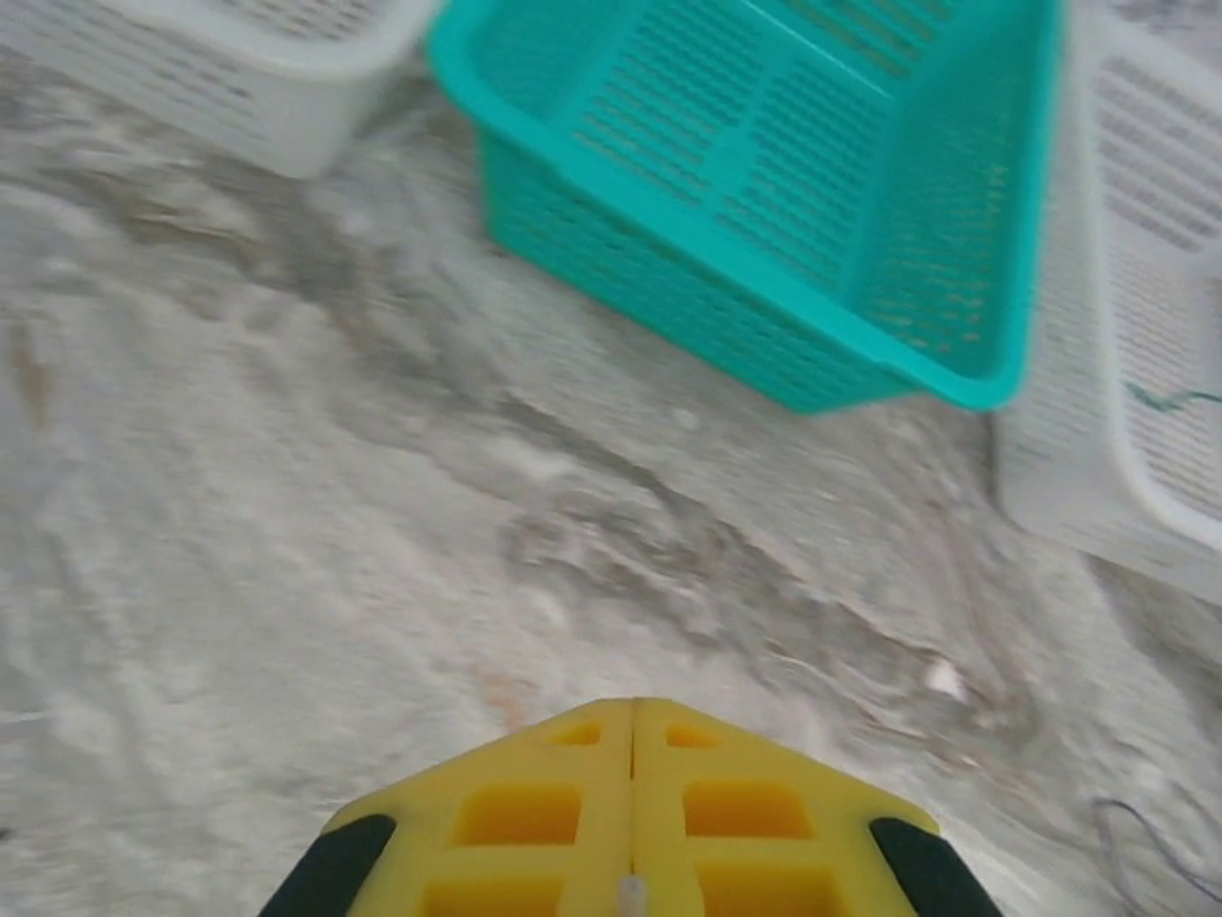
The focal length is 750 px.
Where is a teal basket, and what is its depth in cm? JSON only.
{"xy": [791, 182], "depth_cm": 44.8}
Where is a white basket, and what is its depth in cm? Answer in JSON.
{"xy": [273, 81], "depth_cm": 24.9}
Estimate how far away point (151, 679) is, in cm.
24.9
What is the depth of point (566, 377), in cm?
34.8
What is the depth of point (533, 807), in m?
0.072
